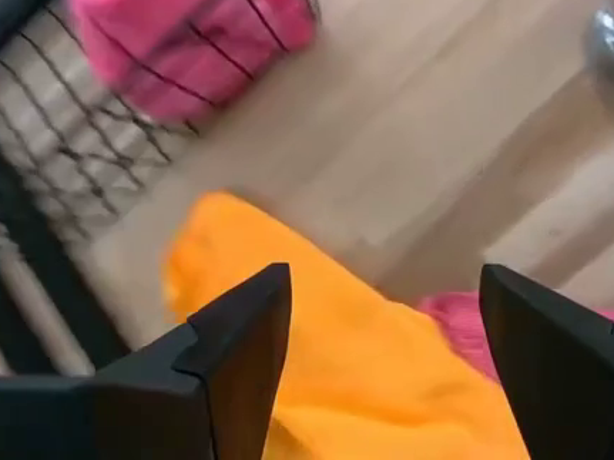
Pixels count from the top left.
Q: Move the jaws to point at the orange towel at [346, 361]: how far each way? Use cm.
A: 1.2 left, then 11.7 down
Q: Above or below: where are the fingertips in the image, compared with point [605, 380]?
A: above
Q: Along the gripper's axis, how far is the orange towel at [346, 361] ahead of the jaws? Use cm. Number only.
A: 12.1
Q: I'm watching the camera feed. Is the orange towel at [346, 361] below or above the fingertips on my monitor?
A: below
